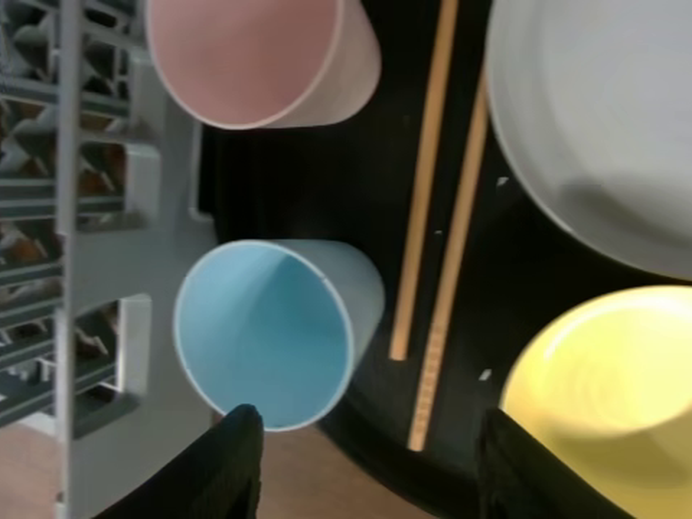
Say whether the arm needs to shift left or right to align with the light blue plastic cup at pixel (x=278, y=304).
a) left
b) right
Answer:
a) left
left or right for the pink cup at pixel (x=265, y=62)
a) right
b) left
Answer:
b) left
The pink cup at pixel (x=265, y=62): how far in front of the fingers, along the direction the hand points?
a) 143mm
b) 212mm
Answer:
a) 143mm
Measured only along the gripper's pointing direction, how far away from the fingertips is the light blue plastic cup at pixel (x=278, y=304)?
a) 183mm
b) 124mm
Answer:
b) 124mm
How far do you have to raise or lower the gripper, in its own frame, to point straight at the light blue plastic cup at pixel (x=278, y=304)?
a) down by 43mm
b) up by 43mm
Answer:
a) down by 43mm
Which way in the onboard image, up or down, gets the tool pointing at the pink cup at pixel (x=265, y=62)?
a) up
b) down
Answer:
a) up
